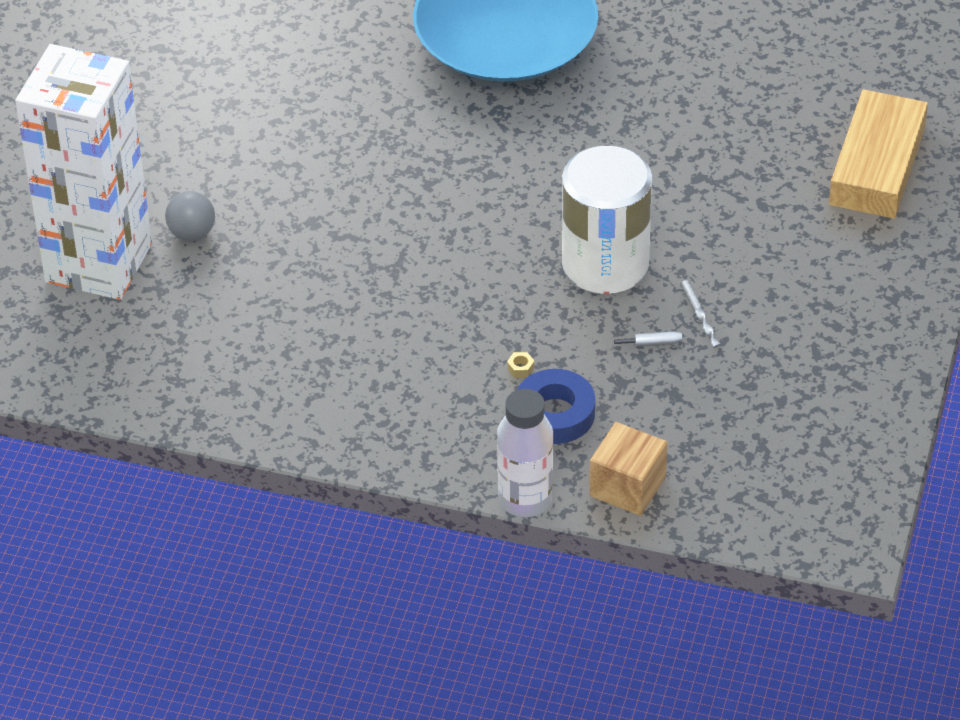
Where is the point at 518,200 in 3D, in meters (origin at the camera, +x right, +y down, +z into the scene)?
(0.033, -0.138, 2.810)

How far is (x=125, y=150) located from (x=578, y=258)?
1.269ft

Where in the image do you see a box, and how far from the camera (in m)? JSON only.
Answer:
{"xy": [85, 170], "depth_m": 2.629}

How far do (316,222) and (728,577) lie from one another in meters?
0.509

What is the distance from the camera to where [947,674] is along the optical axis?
341.5 cm

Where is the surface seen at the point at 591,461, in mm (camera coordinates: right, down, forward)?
(88, 80, 2551)

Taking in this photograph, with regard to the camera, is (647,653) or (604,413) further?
(647,653)

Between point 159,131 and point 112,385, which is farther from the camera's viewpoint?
point 159,131

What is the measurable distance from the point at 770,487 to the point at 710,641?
2.897ft

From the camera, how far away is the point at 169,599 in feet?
11.473

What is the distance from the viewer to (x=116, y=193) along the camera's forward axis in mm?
2666

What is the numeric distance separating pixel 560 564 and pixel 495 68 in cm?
77.8

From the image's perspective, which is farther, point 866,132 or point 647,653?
point 647,653

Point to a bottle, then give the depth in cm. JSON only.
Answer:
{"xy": [525, 455], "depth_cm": 251.5}

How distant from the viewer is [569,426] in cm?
260.9

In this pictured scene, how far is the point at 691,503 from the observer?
2.578 meters

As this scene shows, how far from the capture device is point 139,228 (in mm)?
2740

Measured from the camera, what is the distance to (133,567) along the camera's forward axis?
352.7 cm

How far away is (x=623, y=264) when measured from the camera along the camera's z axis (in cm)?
270.5
